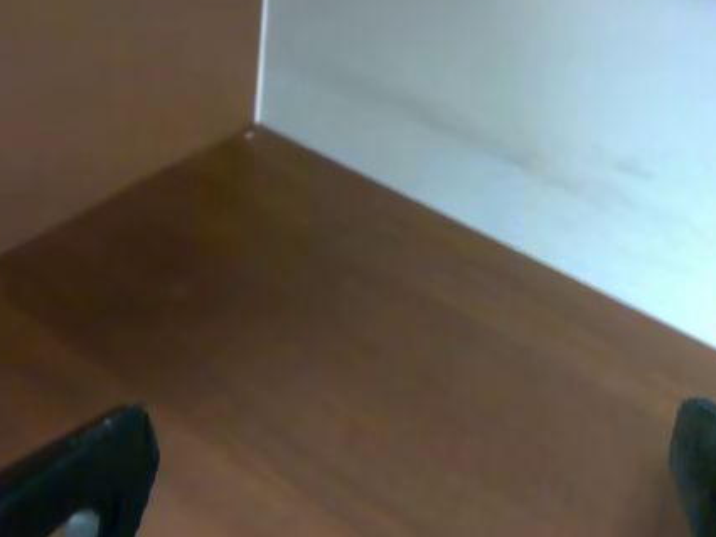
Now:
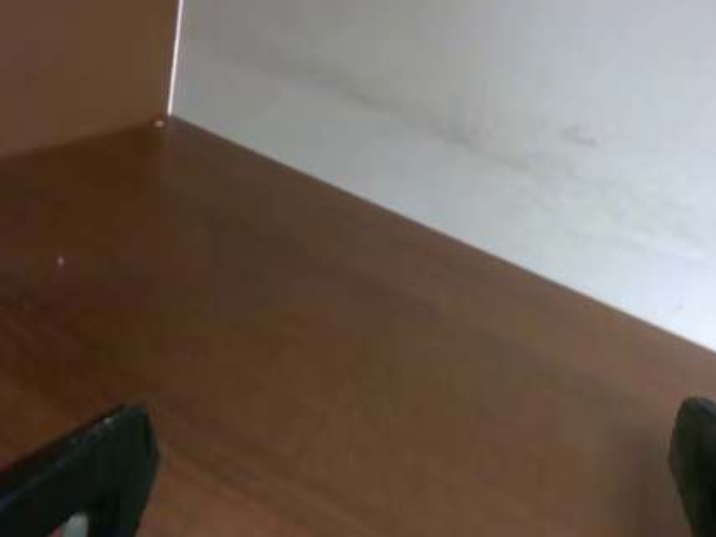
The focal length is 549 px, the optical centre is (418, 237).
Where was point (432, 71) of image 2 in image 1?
[495, 99]
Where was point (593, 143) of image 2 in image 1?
[650, 175]
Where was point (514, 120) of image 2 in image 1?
[574, 148]
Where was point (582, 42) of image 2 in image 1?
[643, 81]
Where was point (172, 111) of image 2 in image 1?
[259, 120]
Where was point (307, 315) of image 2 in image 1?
[377, 339]
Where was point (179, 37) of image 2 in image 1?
[265, 56]
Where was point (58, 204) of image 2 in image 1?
[173, 233]
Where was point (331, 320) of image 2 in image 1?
[397, 343]
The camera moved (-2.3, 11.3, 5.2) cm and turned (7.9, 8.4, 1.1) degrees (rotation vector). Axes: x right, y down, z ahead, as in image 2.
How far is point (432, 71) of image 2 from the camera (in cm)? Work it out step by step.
In image 1: (495, 99)
Lens distortion: small
Without the rotation = (495, 99) rotated by (-7.9, -8.4, -1.1) degrees = (411, 178)
Parallax in y = 178 − 71 = 107 px
Pixels from centre = 178 − 237 = -59 px
Depth = (focal length × move down − pixels from centre × move ahead) / parallax = (549 × 11.3 − (-59) × 5.2) / 107 = (6203.7 − (-306.8)) / 107 = 6510.5 / 107 = 60.8 cm
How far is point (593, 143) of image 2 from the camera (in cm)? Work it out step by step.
In image 1: (650, 175)
Lens distortion: small
Without the rotation = (650, 175) rotated by (-7.9, -8.4, -1.1) degrees = (558, 249)
Parallax in y = 249 − 143 = 106 px
Pixels from centre = 249 − 237 = 12 px
Depth = (focal length × move down − pixels from centre × move ahead) / parallax = (549 × 11.3 − 12 × 5.2) / 106 = (6203.7 − 62.4) / 106 = 6141.3 / 106 = 57.9 cm
